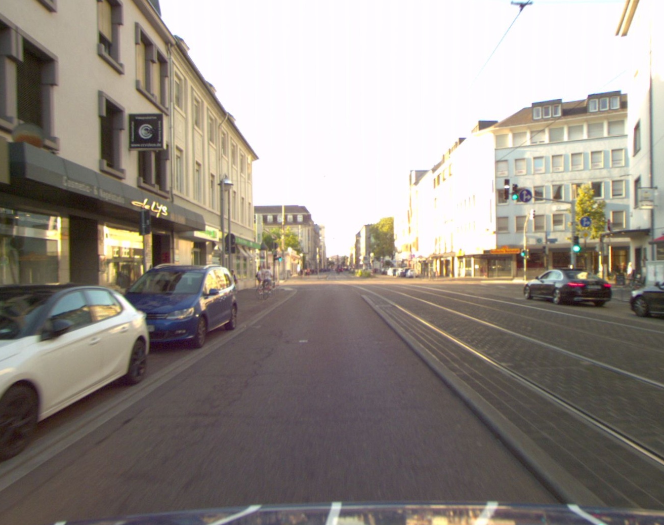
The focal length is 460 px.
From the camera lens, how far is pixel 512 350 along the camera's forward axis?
8.53 m

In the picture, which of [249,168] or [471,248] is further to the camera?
[471,248]

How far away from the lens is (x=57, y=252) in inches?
447

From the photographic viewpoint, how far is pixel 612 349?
8.43 m

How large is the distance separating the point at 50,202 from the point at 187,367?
494 centimetres

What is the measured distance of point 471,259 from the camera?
57448mm

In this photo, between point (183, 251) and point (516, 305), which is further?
point (183, 251)

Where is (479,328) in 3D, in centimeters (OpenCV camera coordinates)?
(374, 168, 1164)

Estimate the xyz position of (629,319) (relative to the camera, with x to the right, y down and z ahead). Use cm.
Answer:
(903, 175, 1383)

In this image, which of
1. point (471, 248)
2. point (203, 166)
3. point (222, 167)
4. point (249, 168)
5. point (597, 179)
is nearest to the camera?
point (203, 166)

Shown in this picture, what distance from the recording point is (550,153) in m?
48.2

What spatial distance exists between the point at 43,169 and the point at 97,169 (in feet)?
16.8

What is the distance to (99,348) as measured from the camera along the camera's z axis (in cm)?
546

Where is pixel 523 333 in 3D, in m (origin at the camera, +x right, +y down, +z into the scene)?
(4.43, 1.65, 10.57)

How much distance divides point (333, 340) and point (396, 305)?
342 inches

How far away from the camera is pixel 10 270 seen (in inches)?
414

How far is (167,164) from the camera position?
1919 cm

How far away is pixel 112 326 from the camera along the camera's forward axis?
19.8ft

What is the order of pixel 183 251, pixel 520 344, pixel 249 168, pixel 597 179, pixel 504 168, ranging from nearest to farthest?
pixel 520 344 < pixel 183 251 < pixel 249 168 < pixel 597 179 < pixel 504 168

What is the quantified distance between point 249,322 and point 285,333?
3.17 m

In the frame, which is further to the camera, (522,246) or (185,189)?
(522,246)

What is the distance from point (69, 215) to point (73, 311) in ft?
25.9

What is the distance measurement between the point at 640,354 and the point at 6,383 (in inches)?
363
